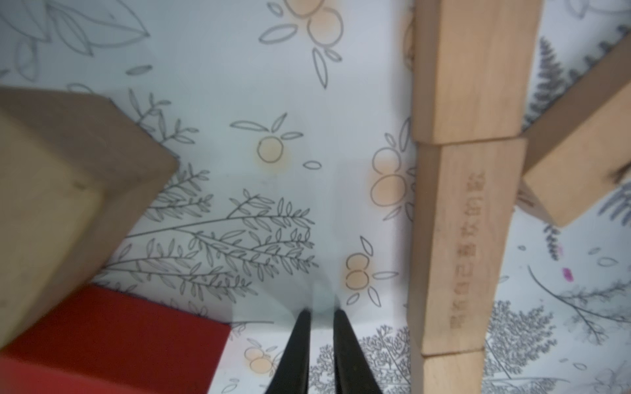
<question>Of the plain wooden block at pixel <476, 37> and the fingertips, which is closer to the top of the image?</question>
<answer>the plain wooden block at pixel <476, 37></answer>
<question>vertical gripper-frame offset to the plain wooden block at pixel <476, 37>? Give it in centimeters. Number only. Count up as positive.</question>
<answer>9.6</answer>
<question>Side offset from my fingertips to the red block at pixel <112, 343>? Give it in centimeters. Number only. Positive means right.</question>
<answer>-6.8</answer>
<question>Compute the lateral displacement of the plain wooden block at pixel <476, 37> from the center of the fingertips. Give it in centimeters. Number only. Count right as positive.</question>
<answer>3.7</answer>
